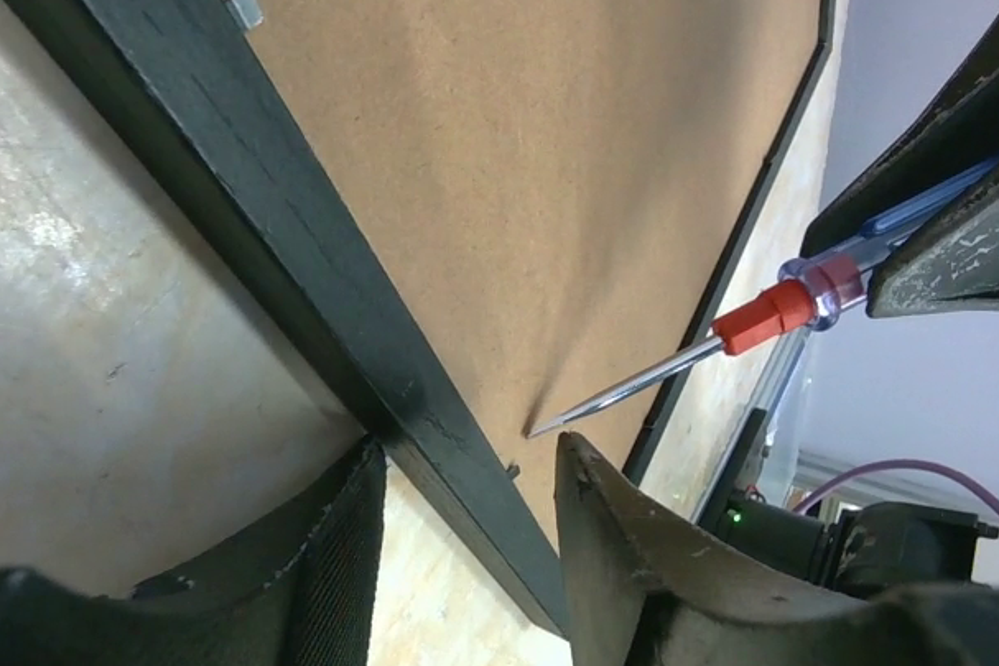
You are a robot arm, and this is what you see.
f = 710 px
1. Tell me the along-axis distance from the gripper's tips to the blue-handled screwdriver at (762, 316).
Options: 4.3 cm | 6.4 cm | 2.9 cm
4.3 cm
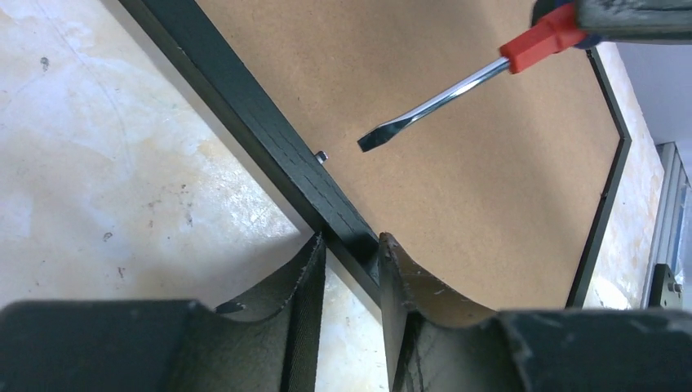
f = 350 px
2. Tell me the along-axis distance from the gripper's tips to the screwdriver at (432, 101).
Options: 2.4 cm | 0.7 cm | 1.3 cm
2.4 cm
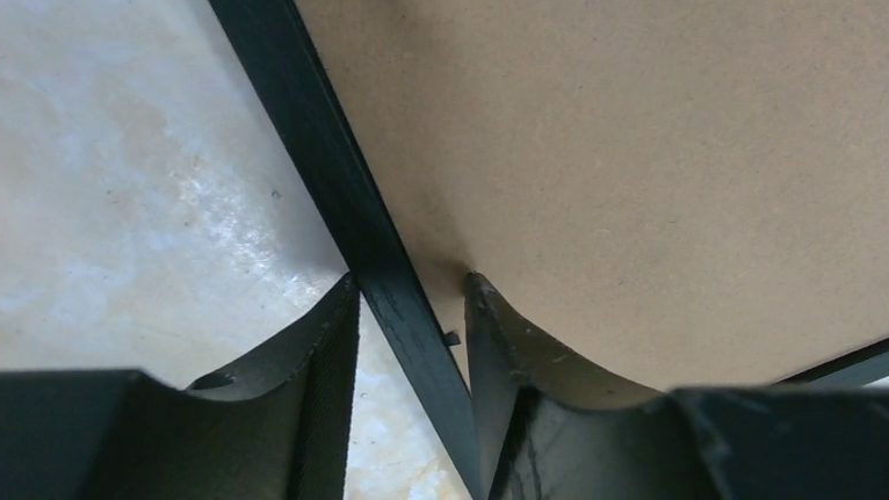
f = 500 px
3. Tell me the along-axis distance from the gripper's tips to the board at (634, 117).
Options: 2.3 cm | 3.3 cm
3.3 cm
